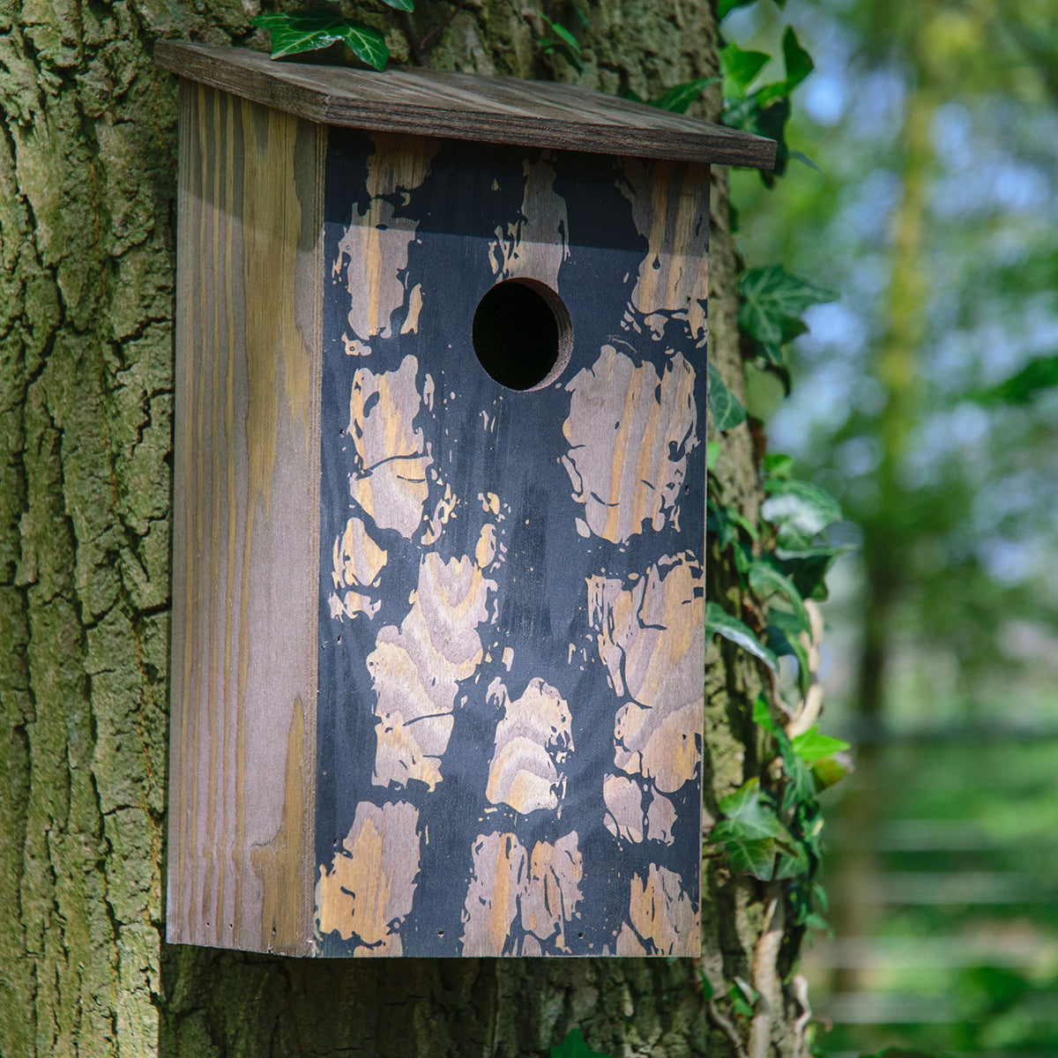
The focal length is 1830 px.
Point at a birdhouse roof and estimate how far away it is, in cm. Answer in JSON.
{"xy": [464, 108], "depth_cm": 51.3}
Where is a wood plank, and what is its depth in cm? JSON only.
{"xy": [243, 527], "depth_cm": 53.6}
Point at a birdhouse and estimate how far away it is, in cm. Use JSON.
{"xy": [435, 512], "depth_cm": 51.6}
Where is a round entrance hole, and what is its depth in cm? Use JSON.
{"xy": [523, 334], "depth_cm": 56.5}
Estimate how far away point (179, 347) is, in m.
0.574
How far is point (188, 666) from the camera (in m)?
0.561
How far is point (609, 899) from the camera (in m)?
0.528
